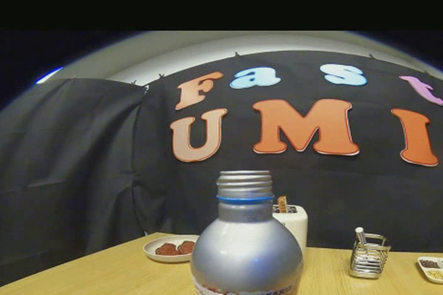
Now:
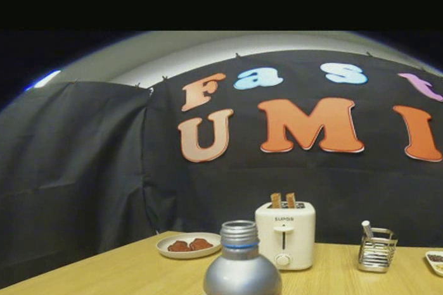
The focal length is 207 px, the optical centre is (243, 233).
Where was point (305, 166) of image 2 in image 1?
[297, 169]
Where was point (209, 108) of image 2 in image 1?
[203, 107]
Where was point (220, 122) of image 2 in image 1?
[213, 122]
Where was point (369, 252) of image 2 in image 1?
[361, 257]
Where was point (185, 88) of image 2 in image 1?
[180, 86]
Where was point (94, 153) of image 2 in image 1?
[84, 151]
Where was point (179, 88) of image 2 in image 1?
[175, 86]
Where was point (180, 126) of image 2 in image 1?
[172, 125]
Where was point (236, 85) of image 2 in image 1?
[232, 84]
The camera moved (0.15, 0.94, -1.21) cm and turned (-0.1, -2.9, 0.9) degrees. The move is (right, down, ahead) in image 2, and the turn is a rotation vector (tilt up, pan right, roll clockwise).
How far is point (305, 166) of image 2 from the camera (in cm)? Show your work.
In image 1: (297, 169)
Lens distortion: too large to triangulate
Depth ~ 68.1 cm
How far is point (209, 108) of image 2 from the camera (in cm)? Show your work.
In image 1: (203, 107)
Lens distortion: too large to triangulate
Depth ~ 74.9 cm
